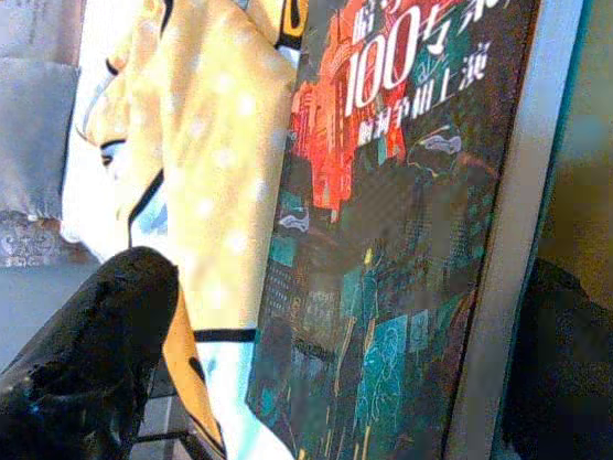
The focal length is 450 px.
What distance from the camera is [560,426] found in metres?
0.072

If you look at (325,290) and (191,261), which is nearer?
(325,290)

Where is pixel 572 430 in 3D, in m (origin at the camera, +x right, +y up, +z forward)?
(0.041, -0.031, 0.070)

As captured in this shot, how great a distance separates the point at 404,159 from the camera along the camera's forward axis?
0.348 ft

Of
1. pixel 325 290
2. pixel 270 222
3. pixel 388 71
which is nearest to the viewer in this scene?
pixel 388 71

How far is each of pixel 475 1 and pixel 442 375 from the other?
7.4 centimetres

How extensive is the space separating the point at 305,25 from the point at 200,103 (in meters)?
0.075

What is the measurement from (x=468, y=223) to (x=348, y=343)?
0.057m

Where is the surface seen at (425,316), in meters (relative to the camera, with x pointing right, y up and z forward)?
(0.023, -0.017, 0.089)

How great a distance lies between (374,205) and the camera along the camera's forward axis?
11.9 centimetres

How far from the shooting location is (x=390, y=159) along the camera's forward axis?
0.371 feet

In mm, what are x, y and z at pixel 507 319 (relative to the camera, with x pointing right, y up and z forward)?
(34, -15, 77)

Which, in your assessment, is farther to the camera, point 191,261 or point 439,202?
point 191,261

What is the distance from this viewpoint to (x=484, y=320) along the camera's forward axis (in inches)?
3.04

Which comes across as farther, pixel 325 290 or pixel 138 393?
pixel 325 290

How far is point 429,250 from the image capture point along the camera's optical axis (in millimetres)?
90

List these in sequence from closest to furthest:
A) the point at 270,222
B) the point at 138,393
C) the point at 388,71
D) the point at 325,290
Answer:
the point at 138,393
the point at 388,71
the point at 325,290
the point at 270,222

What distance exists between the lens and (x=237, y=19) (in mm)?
248

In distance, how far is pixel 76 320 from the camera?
66 millimetres

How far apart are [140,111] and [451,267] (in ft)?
0.770

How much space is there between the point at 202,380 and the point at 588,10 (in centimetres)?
25.0

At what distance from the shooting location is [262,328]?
7.81 inches
